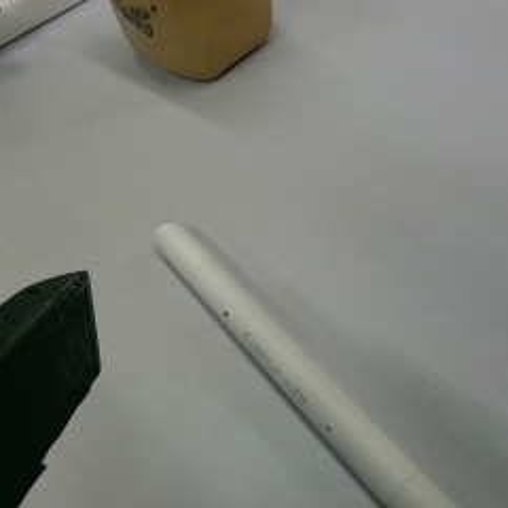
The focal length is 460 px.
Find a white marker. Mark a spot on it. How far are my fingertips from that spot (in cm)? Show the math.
Where the fingertips would meet: at (312, 289), depth ≈ 11.2 cm
White marker: at (382, 464), depth ≈ 11.8 cm
Ahead = object depth − fingertip depth = 11.8 − 11.2 = 0.6 cm
Right of the fingertips ≈ 1.9 cm
Down from the fingertips ≈ 4.6 cm
Total distance = √(ahead² + right² + down²) = √(0.6² + 1.9² + 4.6²) = 5.0 cm
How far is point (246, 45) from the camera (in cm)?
22.9
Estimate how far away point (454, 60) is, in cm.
21.6
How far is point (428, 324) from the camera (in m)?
0.146
